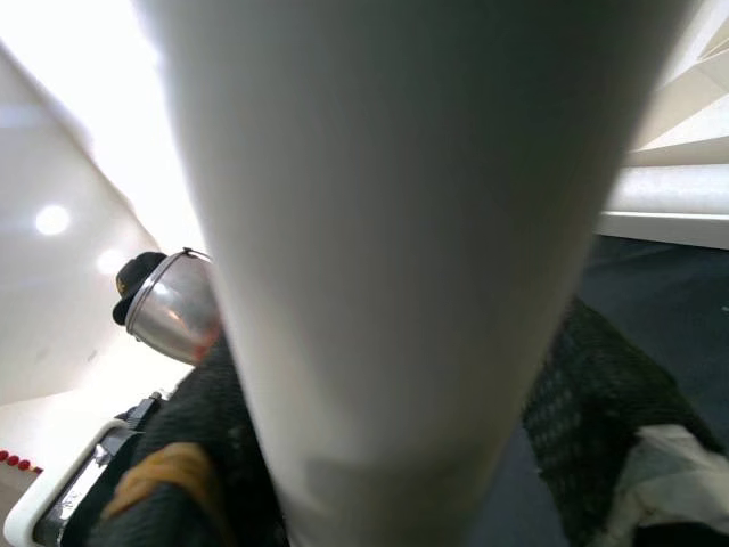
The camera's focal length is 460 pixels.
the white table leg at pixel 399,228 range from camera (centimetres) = 4.6
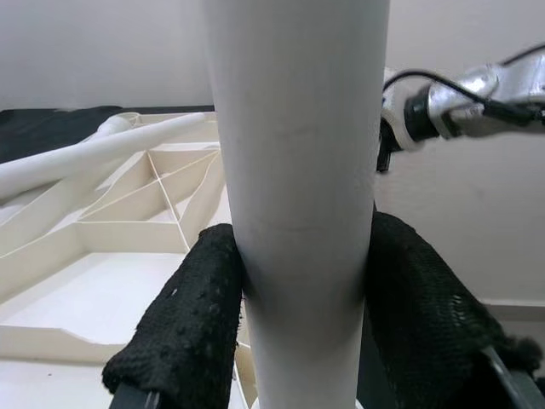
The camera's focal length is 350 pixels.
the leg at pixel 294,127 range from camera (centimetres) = 6.2
